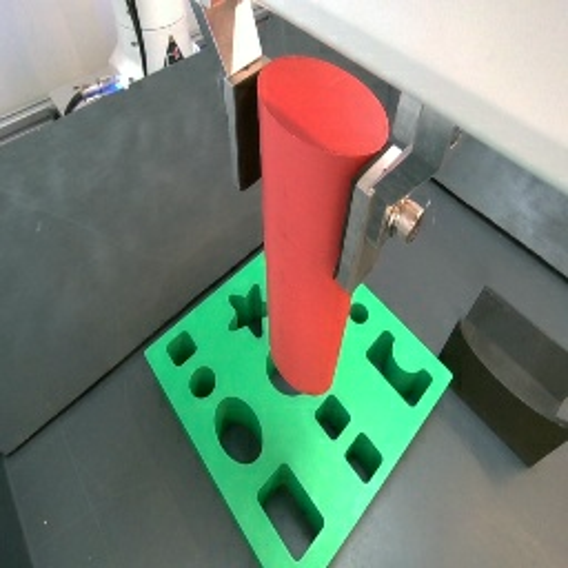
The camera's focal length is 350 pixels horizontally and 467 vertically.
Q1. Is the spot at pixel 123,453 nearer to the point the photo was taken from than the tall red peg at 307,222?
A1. No

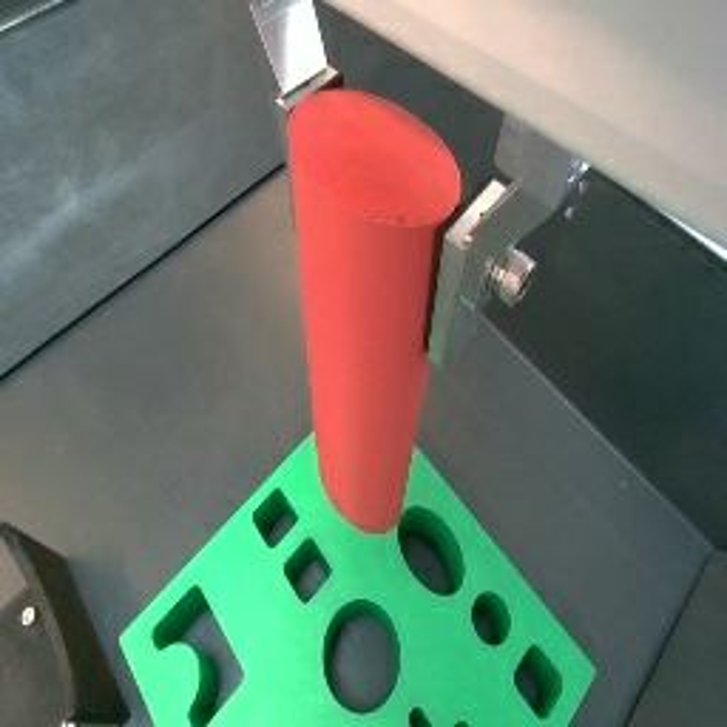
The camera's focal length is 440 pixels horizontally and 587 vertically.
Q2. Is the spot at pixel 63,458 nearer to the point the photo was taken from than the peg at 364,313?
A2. No

